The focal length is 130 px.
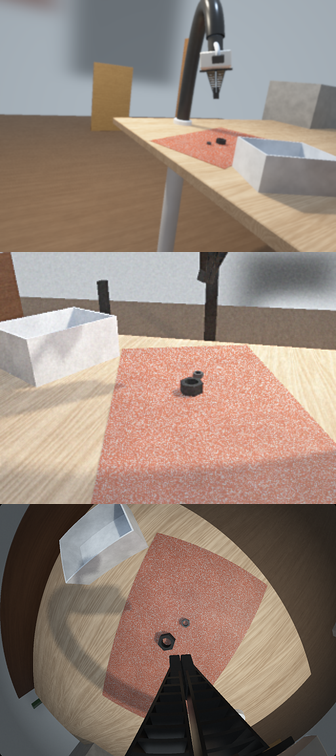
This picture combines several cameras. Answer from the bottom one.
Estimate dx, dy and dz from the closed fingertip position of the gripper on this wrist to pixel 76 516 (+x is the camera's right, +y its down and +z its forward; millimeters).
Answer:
(-324, -416, 123)

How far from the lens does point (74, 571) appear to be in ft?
0.769

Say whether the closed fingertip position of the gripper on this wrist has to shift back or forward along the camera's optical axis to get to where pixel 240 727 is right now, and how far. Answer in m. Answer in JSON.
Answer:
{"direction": "back", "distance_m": 0.074}

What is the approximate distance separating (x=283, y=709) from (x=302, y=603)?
151.5 cm

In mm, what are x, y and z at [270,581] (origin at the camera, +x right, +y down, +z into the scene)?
(916, -428, 851)

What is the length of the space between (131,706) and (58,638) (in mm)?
354

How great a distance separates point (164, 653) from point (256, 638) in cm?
21.7

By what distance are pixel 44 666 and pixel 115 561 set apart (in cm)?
64.8

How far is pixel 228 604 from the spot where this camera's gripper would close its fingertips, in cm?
18.7

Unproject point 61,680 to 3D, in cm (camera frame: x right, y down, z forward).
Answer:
(-48.2, 22.9, 41.6)

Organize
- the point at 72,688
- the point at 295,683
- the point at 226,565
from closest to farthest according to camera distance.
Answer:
1. the point at 226,565
2. the point at 295,683
3. the point at 72,688

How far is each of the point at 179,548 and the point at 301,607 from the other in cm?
148.3

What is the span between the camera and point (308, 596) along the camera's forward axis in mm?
764

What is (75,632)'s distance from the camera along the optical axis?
0.329m

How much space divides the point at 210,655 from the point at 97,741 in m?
0.888

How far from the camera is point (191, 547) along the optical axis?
0.746 ft

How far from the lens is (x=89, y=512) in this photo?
0.536 ft

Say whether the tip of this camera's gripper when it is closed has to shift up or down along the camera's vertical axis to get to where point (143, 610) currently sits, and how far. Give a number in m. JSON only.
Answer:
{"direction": "up", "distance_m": 0.072}

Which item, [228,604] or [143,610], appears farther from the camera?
[143,610]

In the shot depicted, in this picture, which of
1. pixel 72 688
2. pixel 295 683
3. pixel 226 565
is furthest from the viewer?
pixel 72 688

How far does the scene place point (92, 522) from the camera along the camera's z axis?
0.199m

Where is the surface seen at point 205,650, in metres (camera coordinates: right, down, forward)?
(0.082, 0.045, 0.273)

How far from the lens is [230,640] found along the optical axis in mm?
258

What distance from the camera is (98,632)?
1.023 ft

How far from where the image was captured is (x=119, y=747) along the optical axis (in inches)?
18.93

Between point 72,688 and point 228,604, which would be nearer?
point 228,604
